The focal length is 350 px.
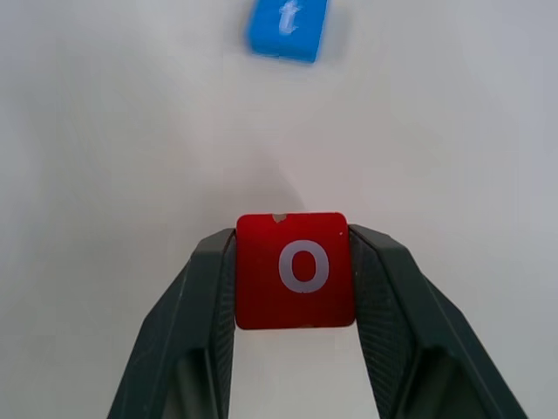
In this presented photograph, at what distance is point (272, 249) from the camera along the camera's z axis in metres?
0.094

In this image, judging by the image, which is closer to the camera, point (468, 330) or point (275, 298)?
point (468, 330)

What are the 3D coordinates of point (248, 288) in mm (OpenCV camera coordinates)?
(-7, 21, 91)

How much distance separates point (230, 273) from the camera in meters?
0.082

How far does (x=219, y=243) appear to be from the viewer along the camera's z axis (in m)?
0.084

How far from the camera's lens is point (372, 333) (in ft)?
0.249

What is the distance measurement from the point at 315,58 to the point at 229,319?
0.401 feet

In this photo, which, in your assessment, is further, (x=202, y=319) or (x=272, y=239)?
(x=272, y=239)

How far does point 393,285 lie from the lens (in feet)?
0.217

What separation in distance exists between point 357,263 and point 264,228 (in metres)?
0.026

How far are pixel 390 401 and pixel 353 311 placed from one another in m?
0.025

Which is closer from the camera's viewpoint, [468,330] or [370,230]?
[468,330]

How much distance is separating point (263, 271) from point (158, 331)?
0.117ft

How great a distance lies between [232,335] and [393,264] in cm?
4.0

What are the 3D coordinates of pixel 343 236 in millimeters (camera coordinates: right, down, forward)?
(19, 8, 95)

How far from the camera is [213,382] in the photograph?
2.41 inches

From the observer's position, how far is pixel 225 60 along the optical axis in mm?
165

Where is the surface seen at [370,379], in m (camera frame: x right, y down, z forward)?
(0.022, 0.039, 0.079)

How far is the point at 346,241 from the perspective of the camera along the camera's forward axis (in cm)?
9.4

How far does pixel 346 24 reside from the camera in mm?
165
